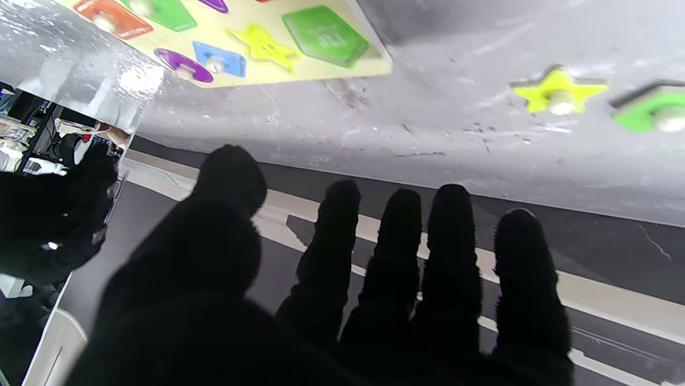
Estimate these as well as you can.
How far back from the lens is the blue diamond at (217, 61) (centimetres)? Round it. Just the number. 23
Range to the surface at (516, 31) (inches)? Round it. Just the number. 5
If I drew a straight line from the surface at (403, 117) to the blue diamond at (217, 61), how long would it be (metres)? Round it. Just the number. 0.16
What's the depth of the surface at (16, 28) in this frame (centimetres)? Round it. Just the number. 29
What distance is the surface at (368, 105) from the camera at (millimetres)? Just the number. 255
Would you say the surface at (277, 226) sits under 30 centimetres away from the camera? No.
